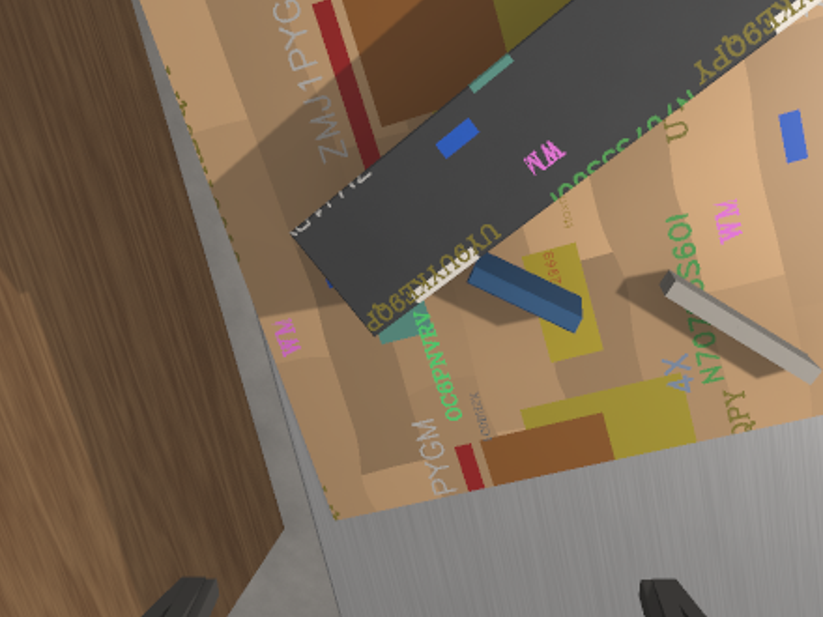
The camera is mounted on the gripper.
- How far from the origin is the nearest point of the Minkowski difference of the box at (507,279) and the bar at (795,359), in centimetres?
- approx. 3.6 centimeters
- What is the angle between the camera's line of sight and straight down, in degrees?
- approx. 18 deg
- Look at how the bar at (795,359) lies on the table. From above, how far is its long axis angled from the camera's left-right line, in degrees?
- approx. 29 deg
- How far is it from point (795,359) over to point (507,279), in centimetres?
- approx. 13.1 centimeters
